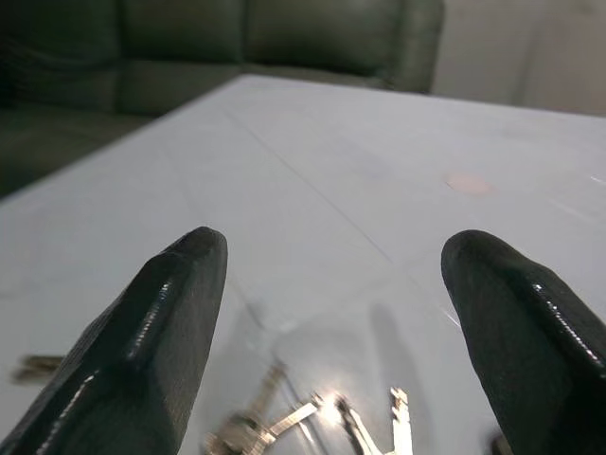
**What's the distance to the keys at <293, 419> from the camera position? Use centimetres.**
16.7 cm.

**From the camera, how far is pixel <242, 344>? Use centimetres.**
20.0 cm.

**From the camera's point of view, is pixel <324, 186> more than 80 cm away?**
No.

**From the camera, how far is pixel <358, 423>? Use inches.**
6.6 in.

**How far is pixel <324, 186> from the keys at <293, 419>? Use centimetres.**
23.4 cm.

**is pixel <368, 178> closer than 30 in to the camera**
Yes.

